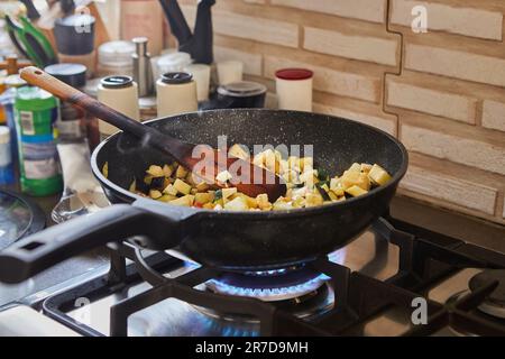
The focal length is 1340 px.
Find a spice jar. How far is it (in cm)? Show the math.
Pixel: (118, 100)
Edges: (104, 138), (122, 76)
Apparent size = √((122 − 104)² + (138 − 76)²) = 65 px
Actual size ≈ 7.8 cm
Distance from the camera = focal length × actual size ÷ apparent size = 1340 × 7.8 ÷ 65 = 160.8 cm
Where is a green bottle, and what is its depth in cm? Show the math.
Pixel: (37, 141)
Edges: (33, 88), (42, 195)
Apparent size = √((42 − 33)² + (195 − 88)²) = 107 px
Actual size ≈ 13.5 cm
Distance from the camera = focal length × actual size ÷ apparent size = 1340 × 13.5 ÷ 107 = 169.1 cm
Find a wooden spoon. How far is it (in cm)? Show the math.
Pixel: (166, 143)
Edges: (20, 73), (283, 194)
Apparent size = √((283 − 20)² + (194 − 73)²) = 289 px
Actual size ≈ 30.9 cm
Distance from the camera = focal length × actual size ÷ apparent size = 1340 × 30.9 ÷ 289 = 143.3 cm
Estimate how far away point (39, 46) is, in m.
1.811
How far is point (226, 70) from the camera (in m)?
1.735
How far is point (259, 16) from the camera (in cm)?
172.7
